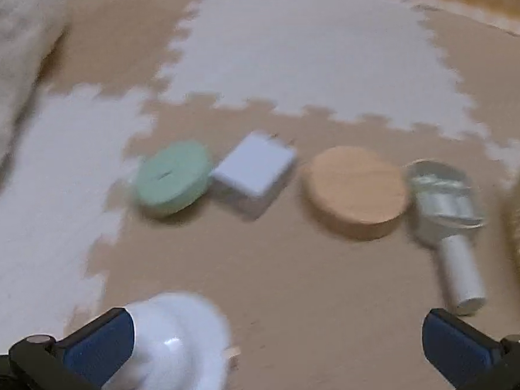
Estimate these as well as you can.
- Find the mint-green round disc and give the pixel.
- column 172, row 179
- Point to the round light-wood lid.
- column 356, row 192
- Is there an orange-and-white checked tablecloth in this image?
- No
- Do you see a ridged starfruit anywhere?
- No
